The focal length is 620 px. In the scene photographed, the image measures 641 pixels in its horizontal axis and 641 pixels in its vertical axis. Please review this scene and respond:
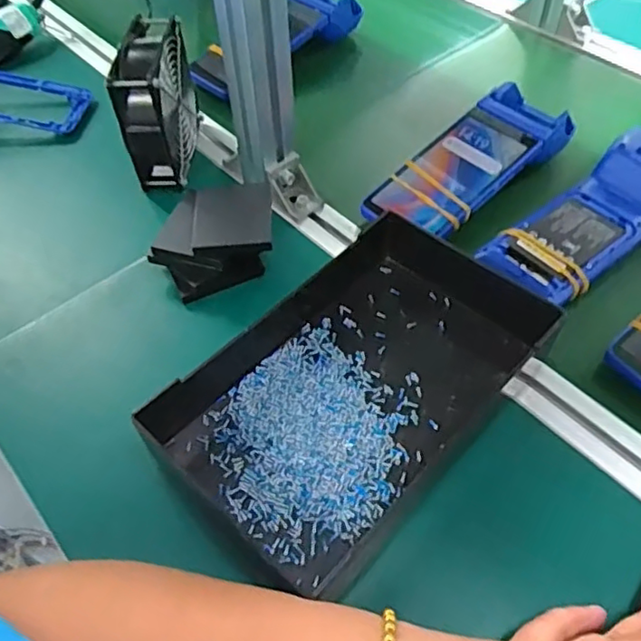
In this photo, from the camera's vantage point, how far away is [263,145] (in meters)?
0.542

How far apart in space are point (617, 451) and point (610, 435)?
12 mm

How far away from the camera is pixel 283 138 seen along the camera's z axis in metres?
0.556

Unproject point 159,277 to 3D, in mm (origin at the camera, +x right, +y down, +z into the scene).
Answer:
(-137, -37, 529)

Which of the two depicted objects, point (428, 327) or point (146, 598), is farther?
point (428, 327)

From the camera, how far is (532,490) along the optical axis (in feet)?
1.354

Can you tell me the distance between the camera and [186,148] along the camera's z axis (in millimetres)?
608

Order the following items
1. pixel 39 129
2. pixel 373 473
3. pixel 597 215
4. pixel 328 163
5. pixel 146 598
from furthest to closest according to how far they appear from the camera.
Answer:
pixel 328 163 > pixel 39 129 > pixel 597 215 > pixel 373 473 > pixel 146 598

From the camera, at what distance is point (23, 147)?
0.638m

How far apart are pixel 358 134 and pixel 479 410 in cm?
50.6

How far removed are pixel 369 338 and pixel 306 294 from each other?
59 mm

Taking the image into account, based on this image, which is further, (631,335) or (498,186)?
(498,186)

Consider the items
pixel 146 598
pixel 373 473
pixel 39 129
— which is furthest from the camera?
pixel 39 129

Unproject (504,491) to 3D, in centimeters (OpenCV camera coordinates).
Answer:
(12.2, 11.3, 41.2)

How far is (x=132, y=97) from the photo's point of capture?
0.543 meters

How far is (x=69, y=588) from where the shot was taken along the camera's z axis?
32.2 cm

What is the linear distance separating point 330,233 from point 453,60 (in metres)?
0.369

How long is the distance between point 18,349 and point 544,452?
15.82 inches

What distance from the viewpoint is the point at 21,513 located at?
3.673ft

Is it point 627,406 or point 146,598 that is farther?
point 627,406

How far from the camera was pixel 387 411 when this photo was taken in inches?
17.23

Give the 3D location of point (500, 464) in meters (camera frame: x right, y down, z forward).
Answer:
(0.122, 0.098, 0.421)

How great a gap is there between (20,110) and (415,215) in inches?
19.24
